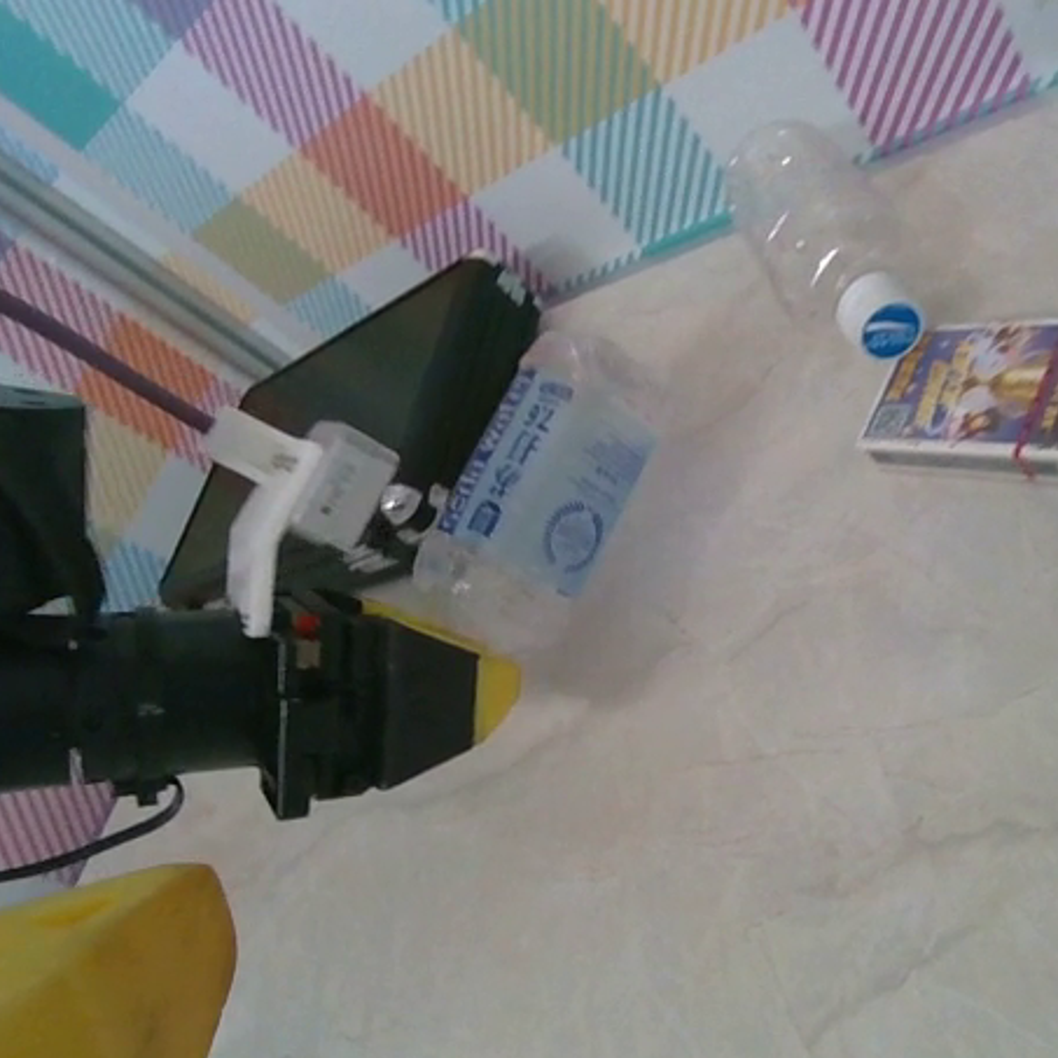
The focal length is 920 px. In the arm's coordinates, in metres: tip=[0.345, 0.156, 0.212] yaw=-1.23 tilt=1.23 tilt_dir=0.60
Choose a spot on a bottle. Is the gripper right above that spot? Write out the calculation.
Bottle: pixel (827, 239)
Going straight down, the gripper lands: right of the picture
Gap right in the picture ≈ -0.016 m
Gap up in the picture ≈ 0.313 m
Picture right, in the arm's axes = (cos(yaw), sin(yaw)) = (cos(-1.23), sin(-1.23)) = (0.334, -0.942)
Picture up, in the arm's axes = (-sin(yaw), cos(yaw)) = (0.942, 0.334)
Move = gap right · picture right + gap up · picture up = -0.016 · (0.334, -0.942) + 0.313 · (0.942, 0.334) = (0.290, 0.120) m
New position = tip + move = (0.345, 0.156) + (0.290, 0.120) = (0.635, 0.276) m
Distance to move = √(0.290² + 0.120²) = 0.314 m
Lined up (within 0.02 m)? 0.314 ≥ 0.02, so no
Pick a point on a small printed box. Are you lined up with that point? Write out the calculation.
Small printed box: pixel (1014, 398)
Going straight down, the gripper lands: right of the picture
Gap right in the picture ≈ 0.026 m, after correcting for the viewing angle (in raw pixels, the point is left of the landing spot)
Gap up in the picture ≈ 0.222 m
Picture right, in the arm's axes = (cos(yaw), sin(yaw)) = (cos(-1.23), sin(-1.23)) = (0.334, -0.942)
Picture up, in the arm's axes = (-sin(yaw), cos(yaw)) = (0.942, 0.334)
Move = gap right · picture right + gap up · picture up = 0.026 · (0.334, -0.942) + 0.222 · (0.942, 0.334) = (0.218, 0.050) m
New position = tip + move = (0.345, 0.156) + (0.218, 0.050) = (0.563, 0.206) m
Distance to move = √(0.218² + 0.050²) = 0.224 m
Lined up (within 0.02 m)? 0.224 ≥ 0.02, so no
